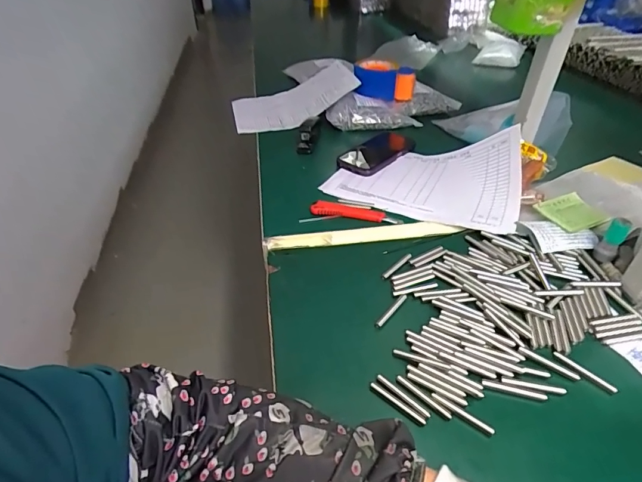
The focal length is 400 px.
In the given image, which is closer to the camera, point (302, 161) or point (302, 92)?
point (302, 161)

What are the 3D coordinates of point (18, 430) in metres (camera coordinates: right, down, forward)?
(-0.152, 0.095, 0.200)

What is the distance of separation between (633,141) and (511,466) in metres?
1.052

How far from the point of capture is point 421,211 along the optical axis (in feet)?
2.044

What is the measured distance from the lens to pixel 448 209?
2.020 ft

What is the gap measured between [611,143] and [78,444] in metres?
1.291

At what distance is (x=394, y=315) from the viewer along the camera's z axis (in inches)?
17.87

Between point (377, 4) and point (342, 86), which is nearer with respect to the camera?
point (342, 86)

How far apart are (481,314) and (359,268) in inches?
6.19

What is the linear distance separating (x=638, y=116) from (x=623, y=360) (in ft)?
3.166

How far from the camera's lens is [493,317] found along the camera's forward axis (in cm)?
44.6

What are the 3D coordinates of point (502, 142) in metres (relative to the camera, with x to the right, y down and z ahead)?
(0.298, -0.162, 0.655)

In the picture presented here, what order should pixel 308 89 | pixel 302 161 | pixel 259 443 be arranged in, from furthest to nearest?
pixel 308 89
pixel 302 161
pixel 259 443

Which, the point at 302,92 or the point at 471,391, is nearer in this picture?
the point at 471,391

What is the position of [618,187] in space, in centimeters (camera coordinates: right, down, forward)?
(47.0, -8.4, 62.9)

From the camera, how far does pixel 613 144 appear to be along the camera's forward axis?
3.471 feet

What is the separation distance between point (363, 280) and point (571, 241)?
0.295m

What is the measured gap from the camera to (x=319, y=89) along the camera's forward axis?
0.975 meters

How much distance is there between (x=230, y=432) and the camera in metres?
0.287

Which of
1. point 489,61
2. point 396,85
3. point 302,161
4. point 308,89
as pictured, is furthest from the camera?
point 489,61

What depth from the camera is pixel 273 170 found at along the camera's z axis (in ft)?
2.704

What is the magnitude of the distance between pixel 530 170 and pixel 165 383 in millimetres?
634

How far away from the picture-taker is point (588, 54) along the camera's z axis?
3.887 ft
